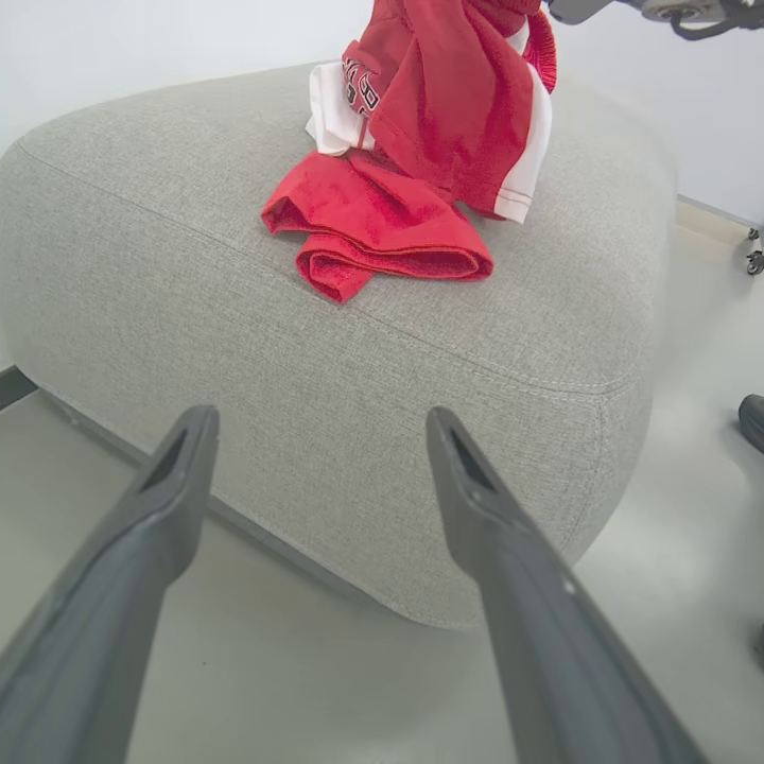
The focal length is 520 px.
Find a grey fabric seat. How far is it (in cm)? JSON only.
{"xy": [166, 316], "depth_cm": 36.8}
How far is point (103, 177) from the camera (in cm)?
37.9
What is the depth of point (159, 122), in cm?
42.2
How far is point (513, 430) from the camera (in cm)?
30.5
